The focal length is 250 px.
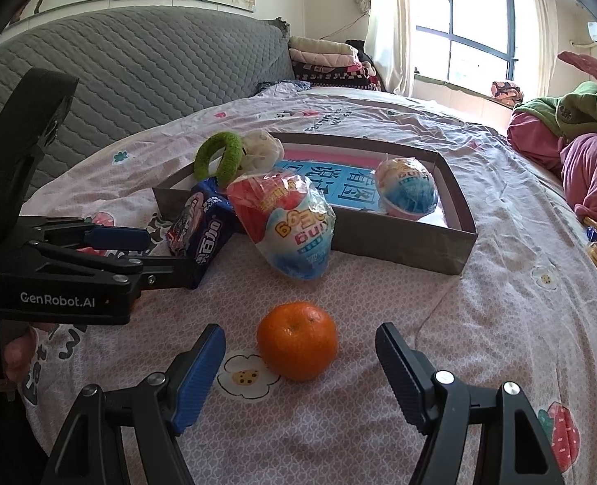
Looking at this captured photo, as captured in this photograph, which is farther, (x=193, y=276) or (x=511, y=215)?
(x=511, y=215)

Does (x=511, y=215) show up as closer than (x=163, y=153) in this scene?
Yes

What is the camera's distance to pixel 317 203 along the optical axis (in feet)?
0.48

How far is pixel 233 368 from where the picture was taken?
0.12m

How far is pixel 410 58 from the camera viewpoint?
184.7cm

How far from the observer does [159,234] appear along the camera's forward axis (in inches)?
8.31

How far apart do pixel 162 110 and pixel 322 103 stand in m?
0.58

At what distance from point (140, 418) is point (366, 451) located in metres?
0.09

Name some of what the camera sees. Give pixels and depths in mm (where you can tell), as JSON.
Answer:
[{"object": "box", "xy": [403, 248], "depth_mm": 172}, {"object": "grey quilted headboard", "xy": [140, 67]}, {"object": "pink printed sheet", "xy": [510, 343], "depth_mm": 106}]

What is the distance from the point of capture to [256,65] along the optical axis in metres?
1.19

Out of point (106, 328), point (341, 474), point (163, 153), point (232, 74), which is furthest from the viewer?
point (232, 74)

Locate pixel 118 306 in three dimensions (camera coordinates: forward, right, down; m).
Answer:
(0.079, -0.071, 0.024)

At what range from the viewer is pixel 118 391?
0.194ft

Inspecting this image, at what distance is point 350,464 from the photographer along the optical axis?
3.01 inches

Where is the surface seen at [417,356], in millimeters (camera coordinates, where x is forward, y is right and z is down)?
(81, 45, 43)

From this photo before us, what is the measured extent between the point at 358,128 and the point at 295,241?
0.47 meters

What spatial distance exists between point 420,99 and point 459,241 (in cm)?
284.7

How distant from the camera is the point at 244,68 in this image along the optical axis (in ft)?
3.62
